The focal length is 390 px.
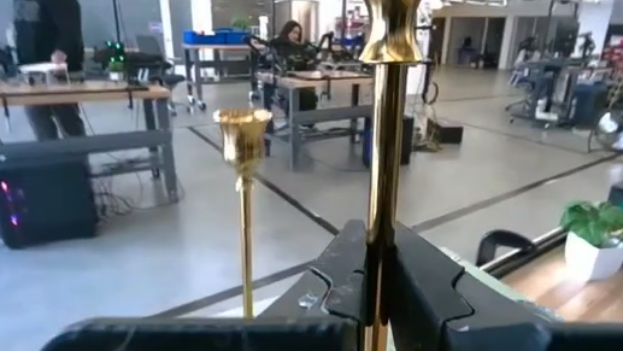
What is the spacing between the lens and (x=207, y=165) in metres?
4.018

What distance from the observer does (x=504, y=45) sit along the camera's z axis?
15.697 feet

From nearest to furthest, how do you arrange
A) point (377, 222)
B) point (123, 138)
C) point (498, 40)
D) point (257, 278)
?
point (377, 222), point (257, 278), point (123, 138), point (498, 40)

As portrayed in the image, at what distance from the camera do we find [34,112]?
2.876 m

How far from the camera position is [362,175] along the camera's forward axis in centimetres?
375.0

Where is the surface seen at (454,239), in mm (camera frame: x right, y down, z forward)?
(978, 435, 2589)

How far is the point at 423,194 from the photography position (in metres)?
3.303

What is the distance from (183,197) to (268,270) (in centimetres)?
132.1

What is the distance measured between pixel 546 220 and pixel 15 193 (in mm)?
3612

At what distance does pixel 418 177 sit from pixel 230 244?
195.2 centimetres

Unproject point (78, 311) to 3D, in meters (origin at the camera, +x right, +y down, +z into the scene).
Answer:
(-1.125, 0.662, 1.949)

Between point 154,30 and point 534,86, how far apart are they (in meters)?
4.789

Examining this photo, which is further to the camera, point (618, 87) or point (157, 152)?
point (618, 87)

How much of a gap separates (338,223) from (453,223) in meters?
0.850

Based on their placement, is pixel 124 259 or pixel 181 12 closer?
pixel 124 259

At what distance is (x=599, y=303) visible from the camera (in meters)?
0.601

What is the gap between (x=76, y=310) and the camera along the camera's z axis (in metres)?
1.958

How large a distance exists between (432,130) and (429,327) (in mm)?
4736

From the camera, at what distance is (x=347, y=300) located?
0.208 ft

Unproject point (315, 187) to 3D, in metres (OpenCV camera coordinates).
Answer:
(0.038, 0.107, 3.444)

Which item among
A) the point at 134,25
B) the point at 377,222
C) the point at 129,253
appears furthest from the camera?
the point at 134,25

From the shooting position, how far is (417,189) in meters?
3.420

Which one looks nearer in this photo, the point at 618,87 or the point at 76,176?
the point at 76,176
